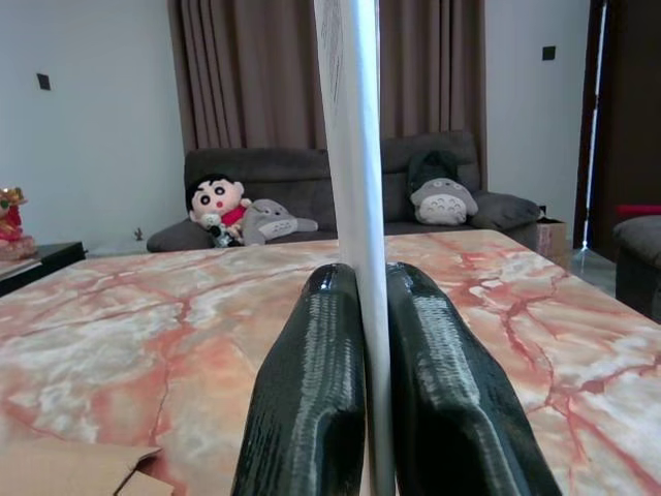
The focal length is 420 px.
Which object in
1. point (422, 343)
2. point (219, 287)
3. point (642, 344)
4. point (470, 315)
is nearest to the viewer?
point (422, 343)

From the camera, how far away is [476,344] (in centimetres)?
6.4

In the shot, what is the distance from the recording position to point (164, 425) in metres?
0.33

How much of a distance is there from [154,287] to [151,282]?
1.35 inches

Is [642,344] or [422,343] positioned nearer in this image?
[422,343]

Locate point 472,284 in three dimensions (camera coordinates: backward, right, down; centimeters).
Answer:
(-56.6, 19.1, 5.2)

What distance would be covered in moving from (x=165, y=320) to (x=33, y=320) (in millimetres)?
203

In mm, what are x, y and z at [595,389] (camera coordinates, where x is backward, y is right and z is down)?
(-331, 210, 114)

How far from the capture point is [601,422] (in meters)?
0.29

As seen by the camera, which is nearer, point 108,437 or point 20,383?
point 108,437

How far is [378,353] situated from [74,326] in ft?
1.95

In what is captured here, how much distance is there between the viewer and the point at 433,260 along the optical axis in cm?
68.8

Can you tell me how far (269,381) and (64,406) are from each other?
39.5cm

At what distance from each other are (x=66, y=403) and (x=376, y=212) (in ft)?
1.35

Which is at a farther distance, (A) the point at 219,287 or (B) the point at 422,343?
(A) the point at 219,287

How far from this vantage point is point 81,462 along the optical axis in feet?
0.89

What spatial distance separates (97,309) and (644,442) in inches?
24.86

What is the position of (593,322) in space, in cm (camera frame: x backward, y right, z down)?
(-43.6, 27.5, 8.1)

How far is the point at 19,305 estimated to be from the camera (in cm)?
65.2

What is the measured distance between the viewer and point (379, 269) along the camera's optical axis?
71 mm

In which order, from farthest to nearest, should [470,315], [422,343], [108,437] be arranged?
[470,315] > [108,437] > [422,343]

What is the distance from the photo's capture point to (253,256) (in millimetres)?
814

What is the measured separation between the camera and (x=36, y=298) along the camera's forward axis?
0.68 m
